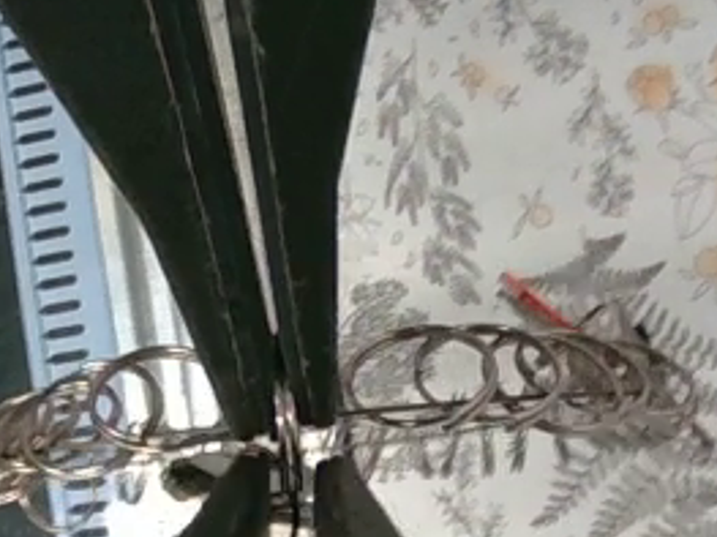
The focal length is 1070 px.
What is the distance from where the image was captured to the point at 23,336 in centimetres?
46.0

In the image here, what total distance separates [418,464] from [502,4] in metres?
0.19

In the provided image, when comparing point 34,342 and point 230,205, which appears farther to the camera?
point 34,342

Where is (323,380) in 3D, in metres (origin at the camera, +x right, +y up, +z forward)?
(-0.005, -0.014, 0.135)

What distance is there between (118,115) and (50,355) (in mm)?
373

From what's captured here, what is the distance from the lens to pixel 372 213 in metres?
0.44

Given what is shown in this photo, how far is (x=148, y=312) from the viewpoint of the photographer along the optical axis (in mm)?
453

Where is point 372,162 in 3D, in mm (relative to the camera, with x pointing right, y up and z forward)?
(5, 43, 446)

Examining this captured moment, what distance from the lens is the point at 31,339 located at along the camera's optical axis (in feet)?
1.51

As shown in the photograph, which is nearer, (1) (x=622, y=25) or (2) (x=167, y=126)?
(2) (x=167, y=126)

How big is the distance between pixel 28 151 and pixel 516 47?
214mm

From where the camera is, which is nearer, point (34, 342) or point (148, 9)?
point (148, 9)

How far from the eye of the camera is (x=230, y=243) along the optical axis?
0.12 metres

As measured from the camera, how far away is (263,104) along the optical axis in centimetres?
10.7

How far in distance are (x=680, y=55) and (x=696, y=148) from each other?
0.04 meters

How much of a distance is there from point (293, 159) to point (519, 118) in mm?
337

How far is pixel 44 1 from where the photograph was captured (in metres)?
0.10

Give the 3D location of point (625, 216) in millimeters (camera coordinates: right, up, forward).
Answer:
(105, 20, 429)

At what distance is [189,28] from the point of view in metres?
0.10

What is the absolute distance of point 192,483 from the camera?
0.423ft

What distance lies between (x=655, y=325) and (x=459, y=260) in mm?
81
